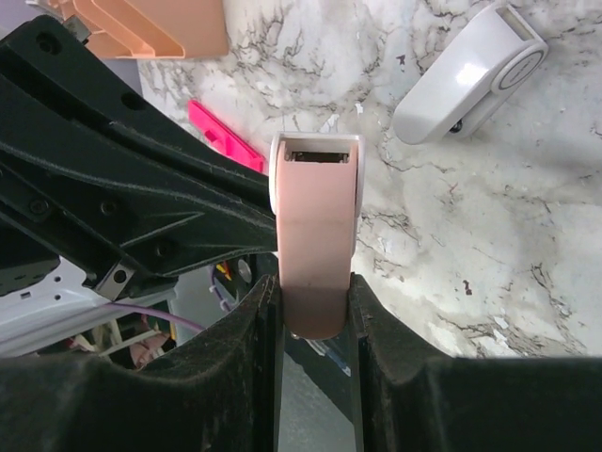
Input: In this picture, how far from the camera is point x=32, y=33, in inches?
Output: 5.9 in.
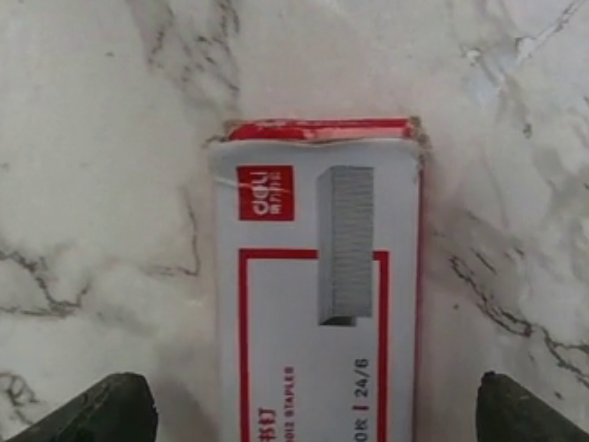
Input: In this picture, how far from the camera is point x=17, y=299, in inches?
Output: 6.5 in.
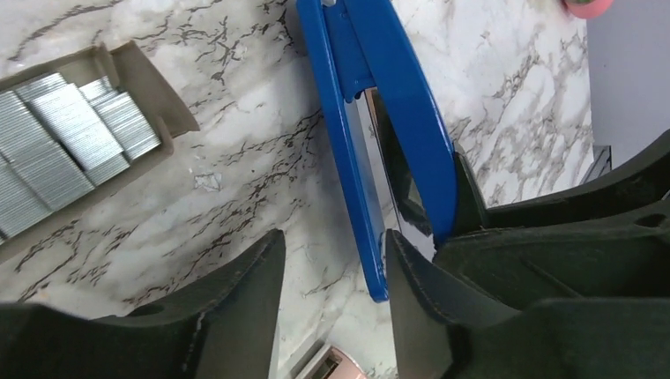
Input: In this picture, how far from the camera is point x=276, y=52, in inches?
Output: 6.8 in.
